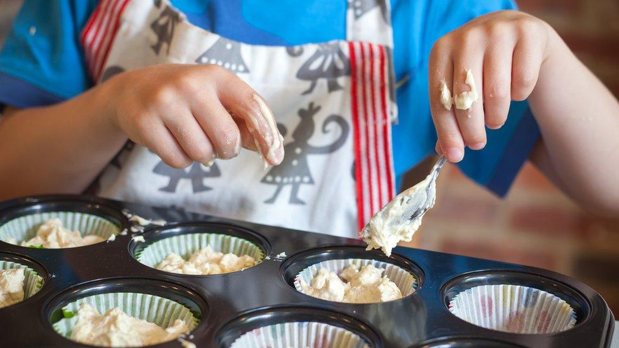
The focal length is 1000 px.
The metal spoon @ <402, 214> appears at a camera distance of 52 centimetres.
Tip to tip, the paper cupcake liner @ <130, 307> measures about 6 centimetres.
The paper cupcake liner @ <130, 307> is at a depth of 50 centimetres.
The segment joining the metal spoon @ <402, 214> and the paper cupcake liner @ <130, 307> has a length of 15 centimetres.
